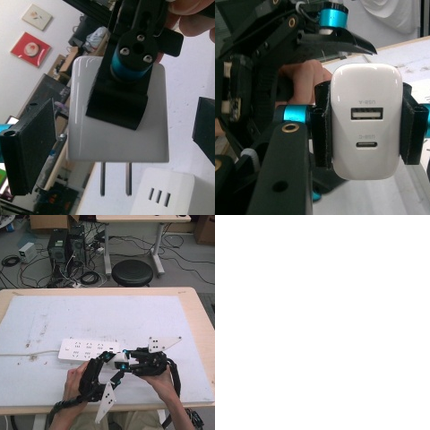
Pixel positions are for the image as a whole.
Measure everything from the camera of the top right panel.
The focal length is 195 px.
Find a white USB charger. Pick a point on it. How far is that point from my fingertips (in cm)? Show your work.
Where the fingertips would meet: pixel (361, 118), depth ≈ 11.2 cm
White USB charger: pixel (366, 121), depth ≈ 9.4 cm
Ahead = object depth - fingertip depth = 9.4 - 11.2 = -1.8 cm
Right of the fingertips ≈ 0.1 cm
Down from the fingertips ≈ 0.0 cm
Total distance = √(ahead² + right² + down²) = √((-1.8)² + 0.1² + 0.0²) = 1.8 cm
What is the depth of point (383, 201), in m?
0.198
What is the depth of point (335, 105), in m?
0.095
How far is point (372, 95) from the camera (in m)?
0.092
